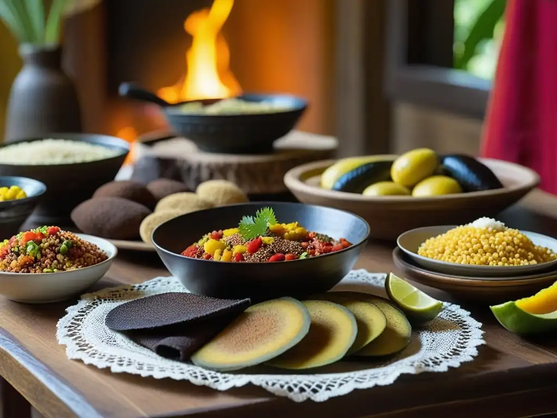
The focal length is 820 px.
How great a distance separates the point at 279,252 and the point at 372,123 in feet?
8.46

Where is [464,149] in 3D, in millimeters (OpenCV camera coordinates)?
(704, -226, 3096)

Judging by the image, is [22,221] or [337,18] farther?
[337,18]

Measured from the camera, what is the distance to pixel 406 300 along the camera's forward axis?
1.01 metres

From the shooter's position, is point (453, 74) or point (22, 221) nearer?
point (22, 221)

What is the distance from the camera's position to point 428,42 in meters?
3.31

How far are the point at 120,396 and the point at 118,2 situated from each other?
9.64 ft

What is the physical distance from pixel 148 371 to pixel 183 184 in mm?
777

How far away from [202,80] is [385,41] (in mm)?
884

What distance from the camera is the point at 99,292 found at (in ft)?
3.69

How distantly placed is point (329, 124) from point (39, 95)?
6.55 ft

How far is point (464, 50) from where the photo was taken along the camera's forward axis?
314cm

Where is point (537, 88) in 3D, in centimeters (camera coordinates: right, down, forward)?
(73, -34, 231)

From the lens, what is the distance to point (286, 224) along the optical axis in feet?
3.79

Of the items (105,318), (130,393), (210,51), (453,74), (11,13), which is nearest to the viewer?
(130,393)

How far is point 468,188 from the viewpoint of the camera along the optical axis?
4.58 ft

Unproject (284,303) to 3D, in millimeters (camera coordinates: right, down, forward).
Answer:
(7, 109, 943)

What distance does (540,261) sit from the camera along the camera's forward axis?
107 cm

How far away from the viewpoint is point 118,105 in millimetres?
3641

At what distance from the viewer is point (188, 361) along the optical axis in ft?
2.93

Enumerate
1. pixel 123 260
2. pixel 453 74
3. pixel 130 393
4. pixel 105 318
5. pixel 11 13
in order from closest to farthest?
pixel 130 393 < pixel 105 318 < pixel 123 260 < pixel 11 13 < pixel 453 74

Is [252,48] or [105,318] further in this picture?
[252,48]

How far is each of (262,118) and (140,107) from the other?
6.64 feet
